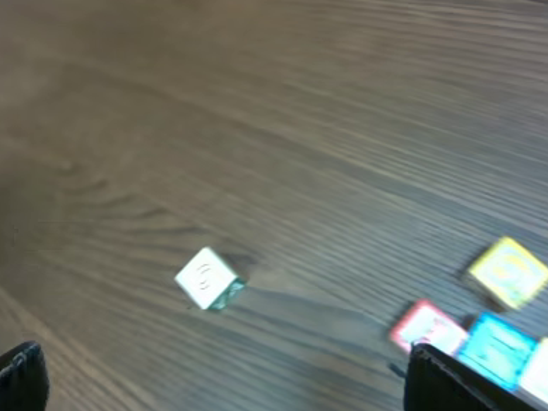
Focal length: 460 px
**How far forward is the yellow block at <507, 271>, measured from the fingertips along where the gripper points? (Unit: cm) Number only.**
14.0

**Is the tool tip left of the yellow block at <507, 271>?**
Yep.

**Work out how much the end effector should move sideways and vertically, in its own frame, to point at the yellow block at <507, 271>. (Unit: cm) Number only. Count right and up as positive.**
15.5, -6.9

